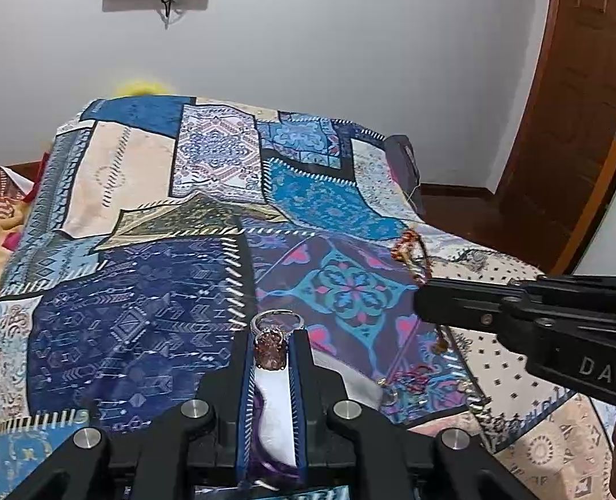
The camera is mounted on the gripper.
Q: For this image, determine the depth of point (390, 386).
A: 277 mm
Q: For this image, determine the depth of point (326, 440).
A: 73 mm
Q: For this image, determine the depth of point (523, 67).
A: 1685 mm
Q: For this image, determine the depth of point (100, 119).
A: 562 mm
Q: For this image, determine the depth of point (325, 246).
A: 380 mm
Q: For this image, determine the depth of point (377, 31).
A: 1358 mm
